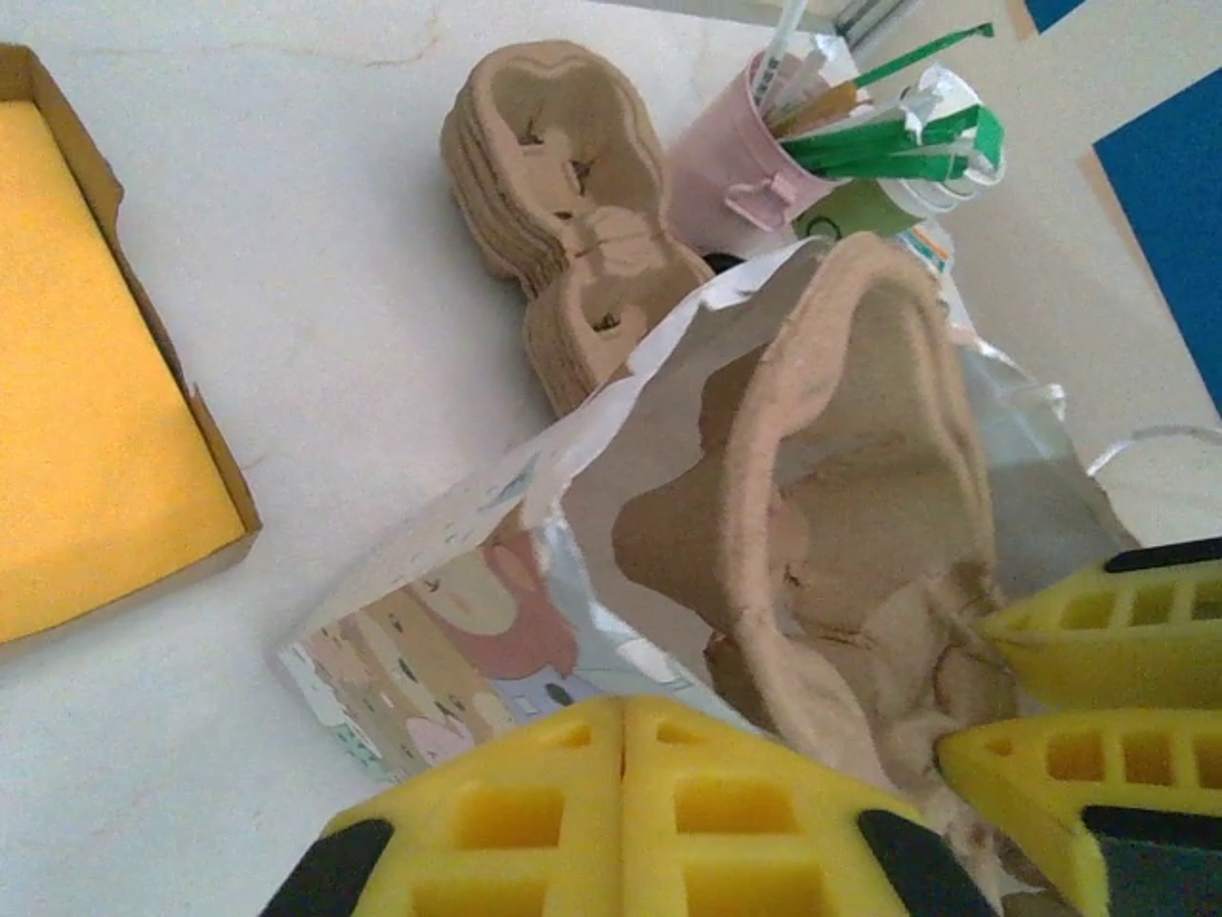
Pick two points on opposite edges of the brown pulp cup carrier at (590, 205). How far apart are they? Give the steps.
True span ≈ 10.8 cm
Opposite edges: (482, 253), (663, 173)
Span in pixels = sqrt((663 - 482)^2 + (253 - 173)^2) = 198 px
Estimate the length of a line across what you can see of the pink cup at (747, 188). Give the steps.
True span ≈ 8.4 cm
Opposite edges: (698, 119), (778, 231)
Span in pixels = sqrt((778 - 698)^2 + (231 - 119)^2) = 138 px
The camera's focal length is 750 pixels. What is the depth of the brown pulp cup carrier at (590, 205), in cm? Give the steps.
Distance = focal length * true span / span in pixels = 750 * 10.8 / 198 = 40.9 cm
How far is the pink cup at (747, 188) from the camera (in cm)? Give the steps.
Distance = focal length * true span / span in pixels = 750 * 8.4 / 138 = 45.7 cm
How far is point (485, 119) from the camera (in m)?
0.347
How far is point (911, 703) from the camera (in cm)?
16.5
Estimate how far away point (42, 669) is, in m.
0.275
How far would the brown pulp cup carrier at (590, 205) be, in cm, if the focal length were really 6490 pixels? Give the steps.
Distance = focal length * true span / span in pixels = 6490 * 10.8 / 198 = 354.0 cm
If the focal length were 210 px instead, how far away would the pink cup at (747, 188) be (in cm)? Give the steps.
Distance = focal length * true span / span in pixels = 210 * 8.4 / 138 = 12.8 cm
